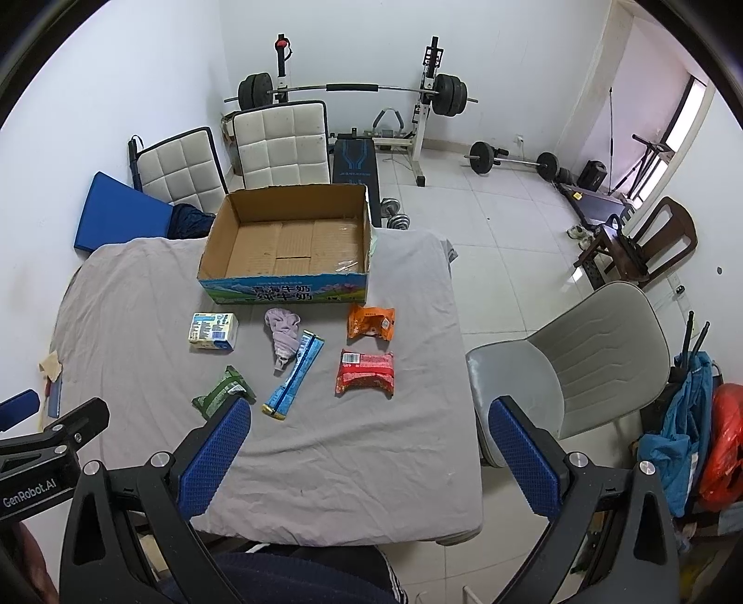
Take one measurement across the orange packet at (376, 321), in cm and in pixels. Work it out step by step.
Actual span ≈ 8.7 cm
Edge pixels: (347, 320), (394, 323)
Span in pixels = √((394 - 347)² + (323 - 320)²) = 47 px
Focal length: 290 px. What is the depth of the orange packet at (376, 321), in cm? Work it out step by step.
Depth = focal length × actual span / span in pixels = 290 × 8.7 / 47 = 53.7 cm
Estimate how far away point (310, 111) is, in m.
0.900
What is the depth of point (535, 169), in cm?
218.5
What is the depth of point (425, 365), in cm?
52.8
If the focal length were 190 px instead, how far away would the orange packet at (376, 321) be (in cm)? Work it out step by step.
Depth = focal length × actual span / span in pixels = 190 × 8.7 / 47 = 35.2 cm
